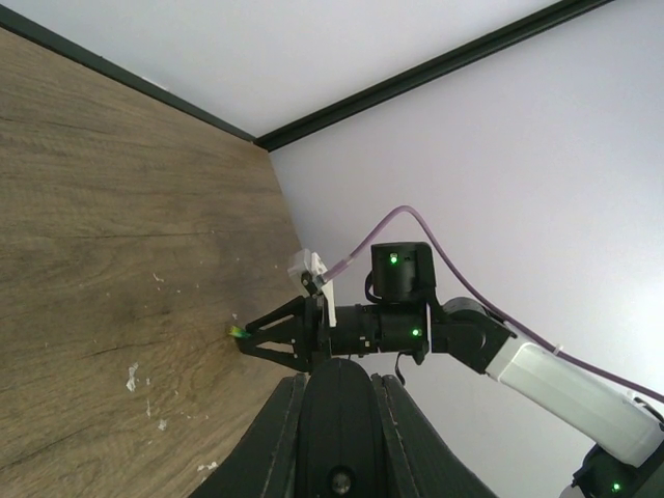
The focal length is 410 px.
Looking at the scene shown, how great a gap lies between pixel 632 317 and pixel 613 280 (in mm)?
72

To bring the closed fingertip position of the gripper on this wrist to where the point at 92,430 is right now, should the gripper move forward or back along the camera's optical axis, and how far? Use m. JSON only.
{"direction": "forward", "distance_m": 0.170}

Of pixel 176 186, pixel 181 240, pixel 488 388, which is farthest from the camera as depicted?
pixel 488 388

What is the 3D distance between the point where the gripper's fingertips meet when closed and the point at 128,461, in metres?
0.261

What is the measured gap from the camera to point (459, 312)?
43.5 cm

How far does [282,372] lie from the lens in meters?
0.540

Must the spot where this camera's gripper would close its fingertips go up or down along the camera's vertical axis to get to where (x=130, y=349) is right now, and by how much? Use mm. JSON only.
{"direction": "down", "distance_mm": 41}

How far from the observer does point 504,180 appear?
74.5 centimetres

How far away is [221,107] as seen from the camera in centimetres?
64.2

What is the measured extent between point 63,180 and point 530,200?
707mm

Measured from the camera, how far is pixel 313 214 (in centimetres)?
82.5

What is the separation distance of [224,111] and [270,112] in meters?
0.096

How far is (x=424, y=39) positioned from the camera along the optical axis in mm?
664

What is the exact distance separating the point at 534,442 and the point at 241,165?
720 mm

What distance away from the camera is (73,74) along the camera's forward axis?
0.360 m

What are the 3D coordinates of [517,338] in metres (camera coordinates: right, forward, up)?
(0.187, 0.419, -0.089)

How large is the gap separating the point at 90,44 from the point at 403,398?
0.481 m

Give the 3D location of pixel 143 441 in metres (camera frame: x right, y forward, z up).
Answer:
(-0.143, 0.298, -0.140)

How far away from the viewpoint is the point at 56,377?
0.833 feet

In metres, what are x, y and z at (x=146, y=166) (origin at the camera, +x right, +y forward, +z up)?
(-0.196, 0.418, 0.089)

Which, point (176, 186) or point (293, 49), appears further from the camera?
point (293, 49)

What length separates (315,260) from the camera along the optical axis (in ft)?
1.428

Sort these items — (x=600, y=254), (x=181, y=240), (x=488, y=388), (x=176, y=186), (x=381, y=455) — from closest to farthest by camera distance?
(x=381, y=455) < (x=181, y=240) < (x=176, y=186) < (x=600, y=254) < (x=488, y=388)

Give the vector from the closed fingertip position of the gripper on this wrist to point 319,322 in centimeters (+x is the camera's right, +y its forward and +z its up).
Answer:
(-1.9, 34.3, -4.0)

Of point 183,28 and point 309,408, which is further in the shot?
point 183,28

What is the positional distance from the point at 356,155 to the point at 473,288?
343 mm

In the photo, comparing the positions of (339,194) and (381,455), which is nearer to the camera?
(381,455)
